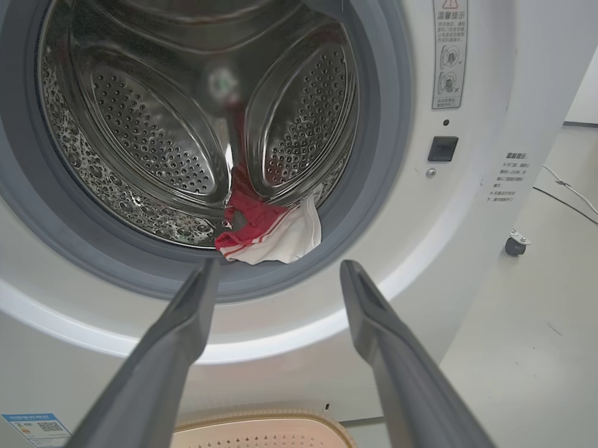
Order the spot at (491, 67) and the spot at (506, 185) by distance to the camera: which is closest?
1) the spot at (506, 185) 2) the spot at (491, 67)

2)

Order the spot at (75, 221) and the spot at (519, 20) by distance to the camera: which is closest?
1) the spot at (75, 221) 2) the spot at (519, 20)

2)

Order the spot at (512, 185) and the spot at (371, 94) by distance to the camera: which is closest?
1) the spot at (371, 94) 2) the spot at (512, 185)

1)

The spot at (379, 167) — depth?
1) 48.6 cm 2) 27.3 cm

2)

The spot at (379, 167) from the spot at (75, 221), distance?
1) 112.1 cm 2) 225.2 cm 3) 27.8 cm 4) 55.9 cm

3)

